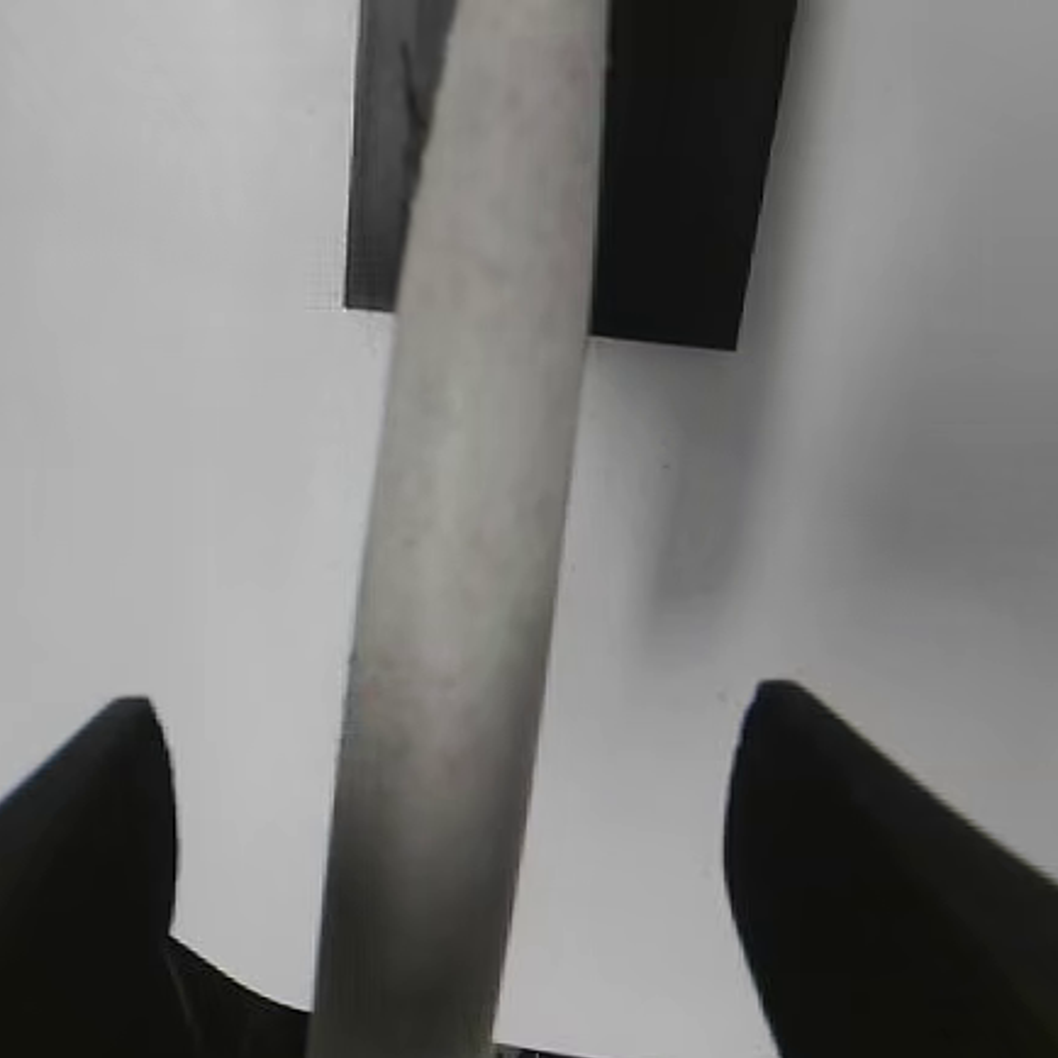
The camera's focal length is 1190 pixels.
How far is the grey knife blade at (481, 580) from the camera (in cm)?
11.0
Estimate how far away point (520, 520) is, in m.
0.105
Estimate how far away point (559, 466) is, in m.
0.108
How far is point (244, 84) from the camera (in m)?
0.231
